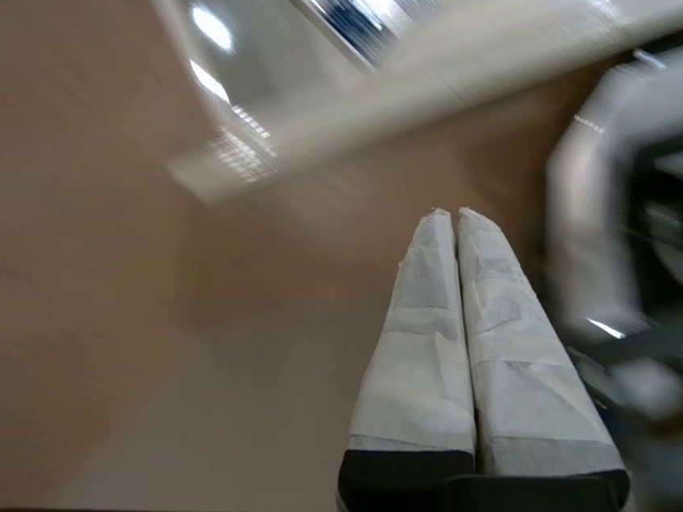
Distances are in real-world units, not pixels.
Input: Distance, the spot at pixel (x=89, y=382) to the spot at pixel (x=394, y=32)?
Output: Roughly 110.4 centimetres.
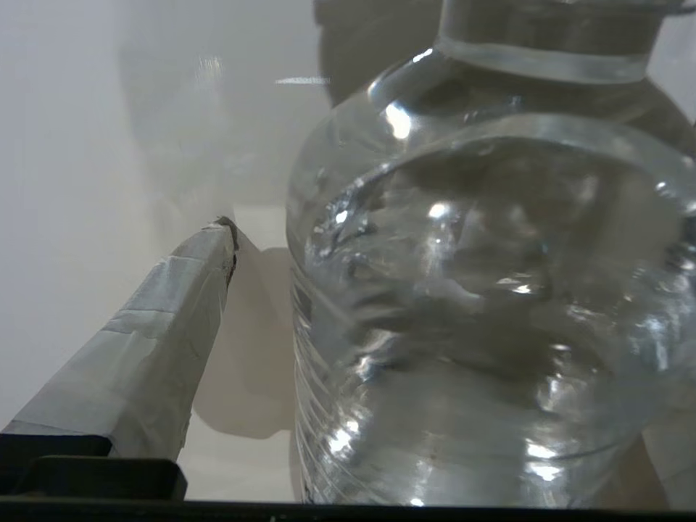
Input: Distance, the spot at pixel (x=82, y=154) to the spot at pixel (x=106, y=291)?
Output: Roughly 4.6 centimetres.
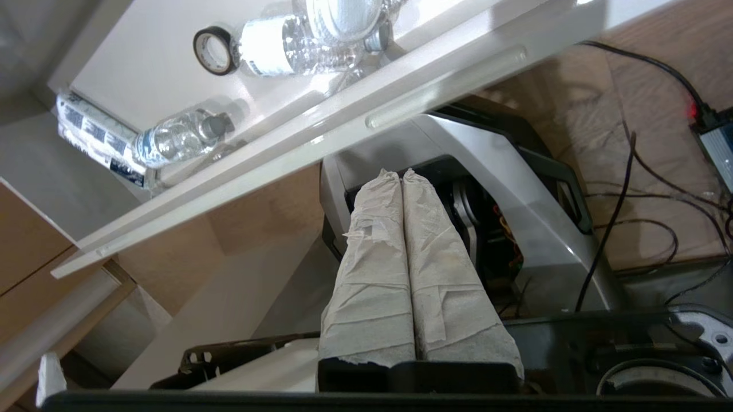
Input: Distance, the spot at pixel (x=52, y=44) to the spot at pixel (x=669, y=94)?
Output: Roughly 107.6 centimetres.
